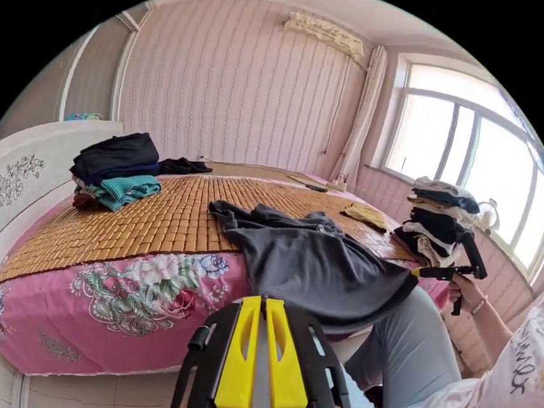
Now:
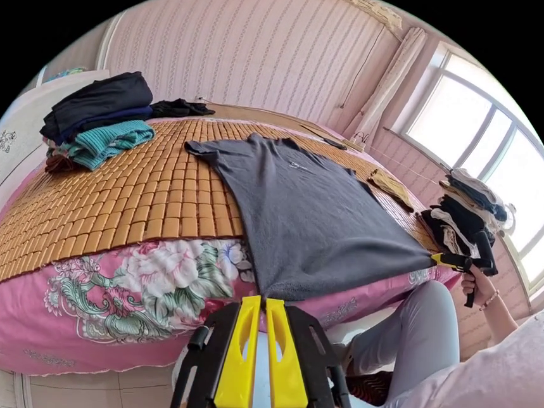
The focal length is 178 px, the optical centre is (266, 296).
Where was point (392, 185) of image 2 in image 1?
[367, 214]
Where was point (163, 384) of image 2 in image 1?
[156, 403]
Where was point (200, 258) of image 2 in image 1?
[181, 263]
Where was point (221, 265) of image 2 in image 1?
[195, 268]
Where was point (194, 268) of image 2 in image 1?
[176, 269]
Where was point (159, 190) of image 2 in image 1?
[162, 225]
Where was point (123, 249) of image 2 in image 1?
[133, 257]
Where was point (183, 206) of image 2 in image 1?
[177, 235]
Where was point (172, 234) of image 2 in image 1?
[166, 250]
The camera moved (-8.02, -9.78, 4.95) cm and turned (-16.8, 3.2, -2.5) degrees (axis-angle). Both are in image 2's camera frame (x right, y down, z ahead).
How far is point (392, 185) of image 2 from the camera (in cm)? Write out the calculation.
Same point in image 1: (367, 214)
Lens distortion: too large to triangulate
Depth by eye ≈ 63.6 cm
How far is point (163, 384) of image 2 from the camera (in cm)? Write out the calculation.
Same point in image 1: (156, 403)
Lens distortion: too large to triangulate
Depth by eye ≈ 51.6 cm
